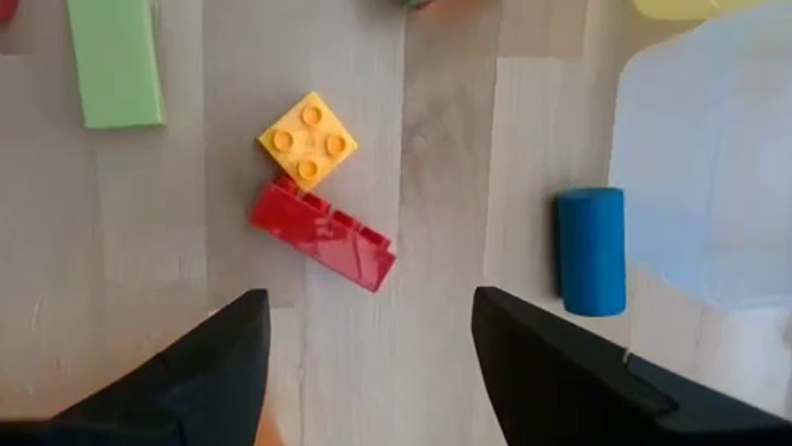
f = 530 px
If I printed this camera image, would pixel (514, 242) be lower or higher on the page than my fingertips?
higher

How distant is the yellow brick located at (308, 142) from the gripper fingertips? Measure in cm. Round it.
approximately 13 centimetres

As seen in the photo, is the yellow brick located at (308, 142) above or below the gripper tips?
above

